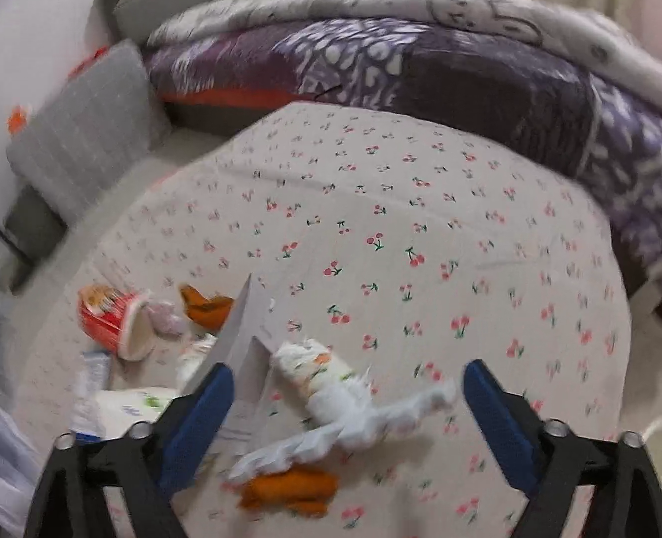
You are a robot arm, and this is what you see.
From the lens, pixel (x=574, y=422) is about 0.144 meters away.
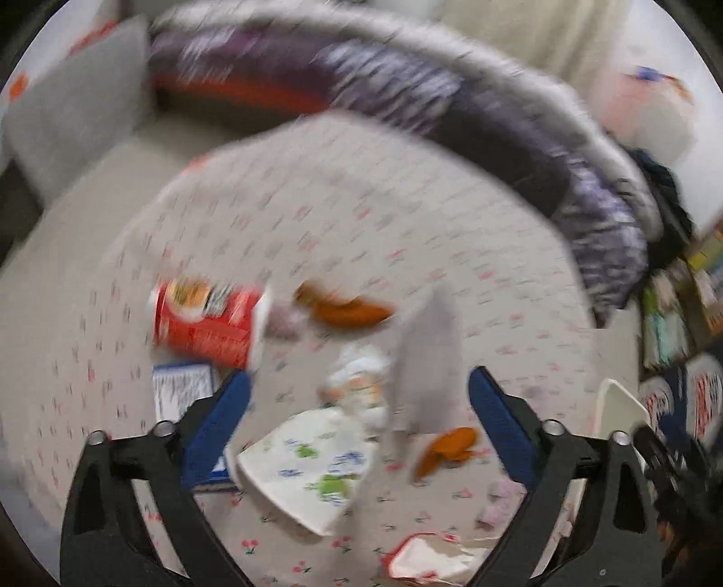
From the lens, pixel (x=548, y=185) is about 0.382 meters away.
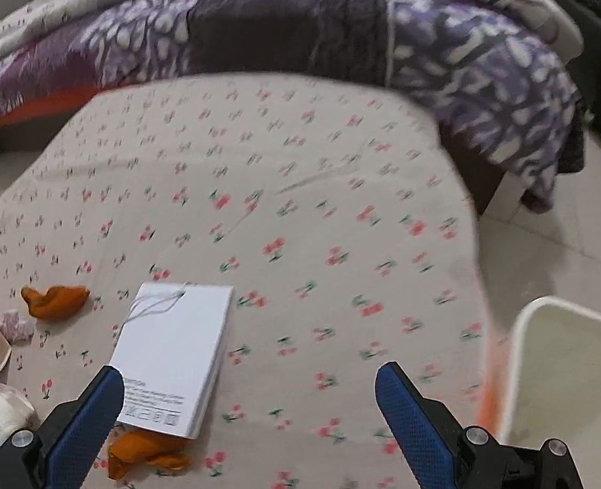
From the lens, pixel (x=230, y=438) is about 0.172 meters away.
